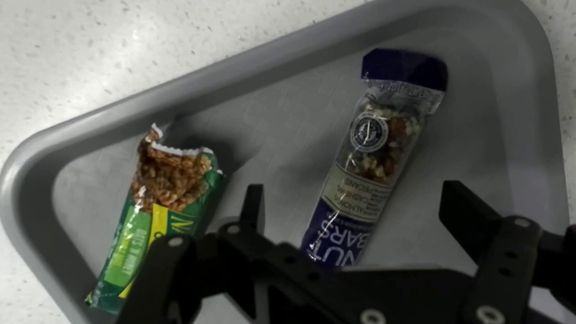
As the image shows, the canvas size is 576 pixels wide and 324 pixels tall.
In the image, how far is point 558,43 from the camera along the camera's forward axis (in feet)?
0.560

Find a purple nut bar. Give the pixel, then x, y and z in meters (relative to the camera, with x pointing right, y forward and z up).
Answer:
[374, 155], at (0.043, 0.170, 0.002)

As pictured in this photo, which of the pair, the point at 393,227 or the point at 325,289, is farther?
the point at 393,227

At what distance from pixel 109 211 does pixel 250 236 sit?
0.135 metres

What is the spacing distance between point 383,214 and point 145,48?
164 mm

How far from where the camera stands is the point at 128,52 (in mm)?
172

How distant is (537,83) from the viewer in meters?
0.160

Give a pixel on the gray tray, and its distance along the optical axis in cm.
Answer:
[288, 117], 18.1 cm

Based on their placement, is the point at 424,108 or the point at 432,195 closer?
the point at 424,108

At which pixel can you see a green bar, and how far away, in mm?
(164, 211), 171 mm

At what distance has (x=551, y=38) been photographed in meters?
0.170

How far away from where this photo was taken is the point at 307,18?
0.548ft

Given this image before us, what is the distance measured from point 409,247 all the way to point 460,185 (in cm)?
8.0

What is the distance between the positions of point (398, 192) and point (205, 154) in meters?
0.114

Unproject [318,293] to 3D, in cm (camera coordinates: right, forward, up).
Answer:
(0.6, 7.7, -3.2)

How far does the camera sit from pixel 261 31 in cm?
16.9

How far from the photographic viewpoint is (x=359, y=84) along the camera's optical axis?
0.175 m

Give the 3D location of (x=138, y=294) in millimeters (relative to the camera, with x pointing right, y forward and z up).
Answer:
(-39, 84, -35)

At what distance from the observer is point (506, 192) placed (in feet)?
0.647
